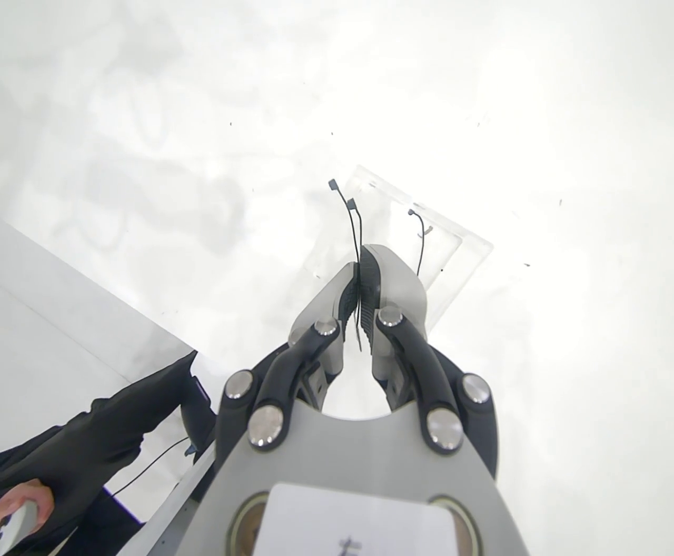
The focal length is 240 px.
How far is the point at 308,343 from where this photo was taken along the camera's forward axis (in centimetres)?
7.9

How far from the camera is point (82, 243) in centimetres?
21.3

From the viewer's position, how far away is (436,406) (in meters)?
0.061

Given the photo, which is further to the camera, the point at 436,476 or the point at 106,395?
the point at 106,395

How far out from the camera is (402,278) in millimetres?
101

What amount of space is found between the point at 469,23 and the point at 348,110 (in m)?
0.090

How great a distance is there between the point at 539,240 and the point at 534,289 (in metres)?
0.036

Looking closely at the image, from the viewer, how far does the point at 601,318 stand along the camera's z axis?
6.78 inches

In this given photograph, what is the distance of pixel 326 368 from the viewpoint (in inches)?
3.27

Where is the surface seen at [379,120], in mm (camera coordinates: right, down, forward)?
(16, -99, 165)

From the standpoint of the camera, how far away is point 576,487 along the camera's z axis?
7.87 inches

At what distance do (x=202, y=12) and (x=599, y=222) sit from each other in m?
0.313

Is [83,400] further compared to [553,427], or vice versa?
[83,400]

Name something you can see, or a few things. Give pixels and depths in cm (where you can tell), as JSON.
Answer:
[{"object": "white table", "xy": [157, 158], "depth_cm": 19.0}, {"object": "zip tie", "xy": [354, 226]}, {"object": "clear tray", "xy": [466, 248]}]

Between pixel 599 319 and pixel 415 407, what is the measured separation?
0.643ft

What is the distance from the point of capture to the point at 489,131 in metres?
0.158

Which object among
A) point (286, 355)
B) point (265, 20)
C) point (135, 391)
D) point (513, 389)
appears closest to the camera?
point (286, 355)

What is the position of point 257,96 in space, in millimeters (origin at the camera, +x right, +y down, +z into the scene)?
(-74, -120, 172)
